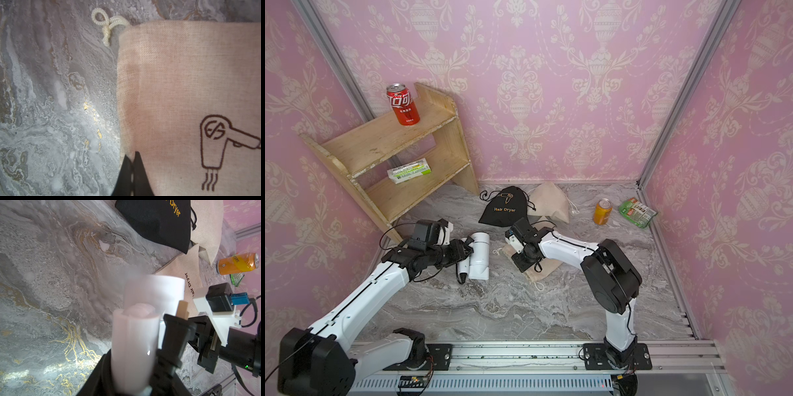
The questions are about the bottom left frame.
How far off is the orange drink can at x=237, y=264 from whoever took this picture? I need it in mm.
The camera is 403 mm from the orange drink can at x=237, y=264.
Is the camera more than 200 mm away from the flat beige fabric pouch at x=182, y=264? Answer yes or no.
Yes.
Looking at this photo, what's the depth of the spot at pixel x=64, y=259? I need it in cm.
Its depth is about 18.1 cm.
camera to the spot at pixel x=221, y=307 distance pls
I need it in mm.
The camera is 156 mm from the spot at pixel x=221, y=307.
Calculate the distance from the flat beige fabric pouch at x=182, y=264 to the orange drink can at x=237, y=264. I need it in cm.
Estimated: 25.6 cm.
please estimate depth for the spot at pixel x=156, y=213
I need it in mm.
197 mm from the camera.
